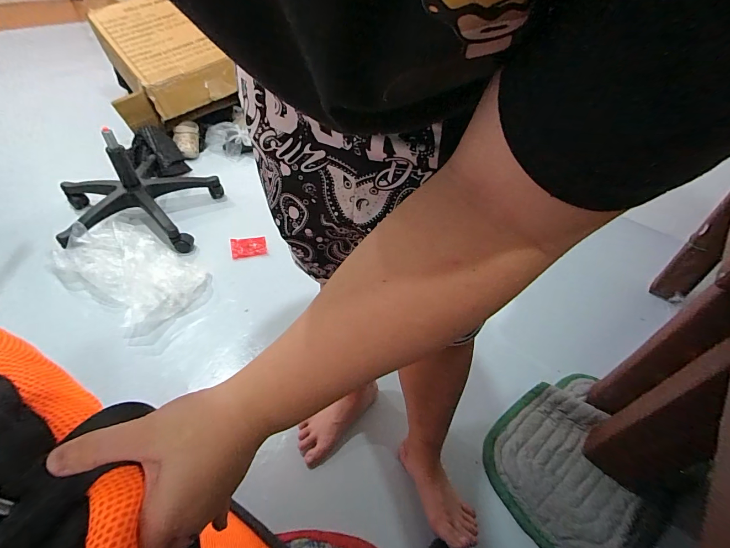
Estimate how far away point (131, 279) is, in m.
0.902
